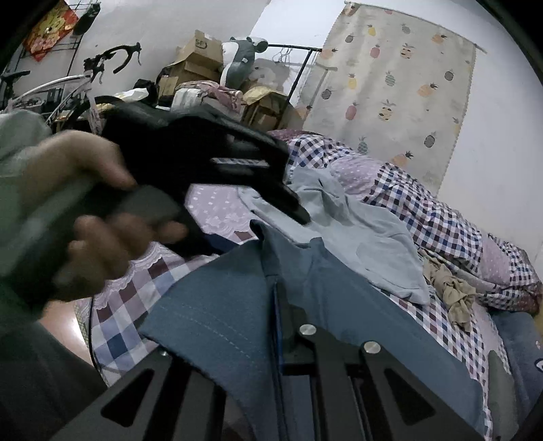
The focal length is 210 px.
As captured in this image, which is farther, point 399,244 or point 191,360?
point 399,244

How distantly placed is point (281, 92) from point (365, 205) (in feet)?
4.209

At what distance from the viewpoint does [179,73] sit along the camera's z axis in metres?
1.079

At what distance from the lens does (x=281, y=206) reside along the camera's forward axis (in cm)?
17.6

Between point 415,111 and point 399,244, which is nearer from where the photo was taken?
point 399,244

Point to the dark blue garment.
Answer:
(217,315)

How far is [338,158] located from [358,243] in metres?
0.597

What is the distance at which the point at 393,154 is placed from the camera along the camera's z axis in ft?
3.730

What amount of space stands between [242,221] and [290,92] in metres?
1.417

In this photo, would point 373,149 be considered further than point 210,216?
Yes

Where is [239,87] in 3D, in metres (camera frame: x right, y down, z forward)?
(-0.211, -1.112, 1.275)

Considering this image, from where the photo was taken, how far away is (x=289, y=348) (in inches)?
2.93

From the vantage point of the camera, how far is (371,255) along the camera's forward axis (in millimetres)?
489

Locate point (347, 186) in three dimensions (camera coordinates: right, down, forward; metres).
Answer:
(0.355, -0.218, 0.866)

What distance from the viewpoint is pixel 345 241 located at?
508 mm

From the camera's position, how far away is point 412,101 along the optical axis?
3.076ft

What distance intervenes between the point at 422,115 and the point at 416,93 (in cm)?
17.8

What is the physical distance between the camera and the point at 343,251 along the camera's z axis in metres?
0.452
